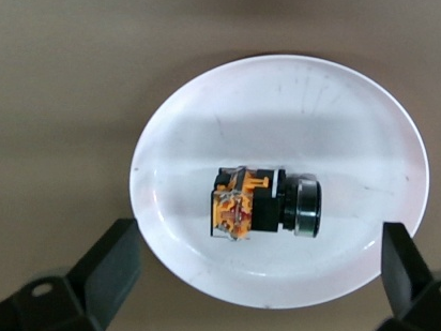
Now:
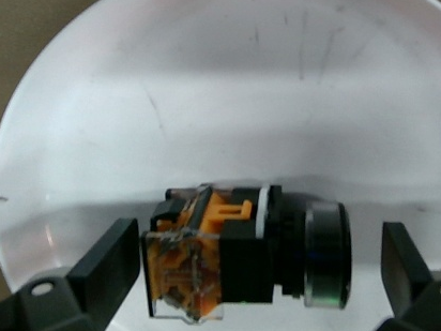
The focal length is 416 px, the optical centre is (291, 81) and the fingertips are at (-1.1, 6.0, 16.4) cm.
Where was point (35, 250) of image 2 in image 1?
[146, 197]
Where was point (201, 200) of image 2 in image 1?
[240, 175]
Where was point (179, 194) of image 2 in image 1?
[226, 171]
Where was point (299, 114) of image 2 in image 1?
[298, 130]
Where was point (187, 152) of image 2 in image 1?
[234, 147]
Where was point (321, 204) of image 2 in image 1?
[307, 181]
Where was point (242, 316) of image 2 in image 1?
[260, 238]
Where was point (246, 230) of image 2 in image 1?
[267, 193]
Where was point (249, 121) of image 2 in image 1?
[270, 132]
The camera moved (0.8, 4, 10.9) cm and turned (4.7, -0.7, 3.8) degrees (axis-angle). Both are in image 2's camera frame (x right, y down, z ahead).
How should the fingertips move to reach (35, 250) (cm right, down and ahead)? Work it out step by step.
Match in image 1: (146, 197)
Lens distortion: small
With the camera's turn undone = (146, 197) rotated by (-4.7, 0.7, -3.8) degrees = (157, 244)
Disparity in x = 157 - 35 = 122 px
Pixels from centre = 157 - 291 = -134 px
Depth = (focal length * move right - pixels from centre * move ahead) / disparity = (416 * 0.8 - (-134) * 10.9) / 122 = (332.8 - (-1460.6)) / 122 = 1793.4 / 122 = 14.7 cm
Right of the camera: about -9.2 cm
Down from the camera: about 6.1 cm
From the fingertips = (right, down, depth) - fingertips = (-9.2, 6.1, 14.7) - (-1.1, 6.0, 16.4) = (-8.1, 0.1, -1.7) cm
Between the fingers? no
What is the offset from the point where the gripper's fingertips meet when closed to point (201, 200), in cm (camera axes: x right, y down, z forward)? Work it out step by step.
Match in image 1: (240, 175)
Lens distortion: small
With the camera's turn undone = (240, 175) rotated by (-4.7, 0.7, -3.8) degrees = (252, 215)
Disparity in x = 252 - 201 = 51 px
Pixels from centre = 252 - 291 = -39 px
Depth = (focal length * move right - pixels from centre * move ahead) / disparity = (416 * 0.8 - (-39) * 10.9) / 51 = (332.8 - (-425.1)) / 51 = 757.9 / 51 = 14.9 cm
Right of the camera = (x - centre x) * depth / focal length = (201 - 291) * 14.9 / 416 = -3.2 cm
Down from the camera = (y - centre y) * depth / focal length = (200 - 81) * 14.9 / 416 = 4.3 cm
From the fingertips = (right, down, depth) - fingertips = (-3.2, 4.3, 14.9) - (-1.1, 6.0, 16.4) = (-2.1, -1.7, -1.5) cm
Between the fingers? no
